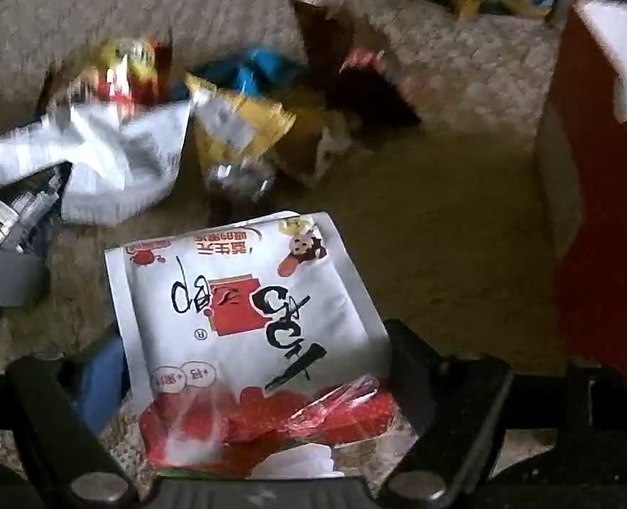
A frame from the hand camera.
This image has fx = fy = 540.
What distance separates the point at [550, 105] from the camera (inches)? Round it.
11 in.
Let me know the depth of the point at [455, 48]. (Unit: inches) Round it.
17 in.
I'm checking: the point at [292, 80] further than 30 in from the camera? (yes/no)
No.
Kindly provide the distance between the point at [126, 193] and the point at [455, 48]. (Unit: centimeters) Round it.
31 cm.
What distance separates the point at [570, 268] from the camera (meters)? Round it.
0.23 m.
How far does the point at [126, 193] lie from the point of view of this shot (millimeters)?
264 mm.
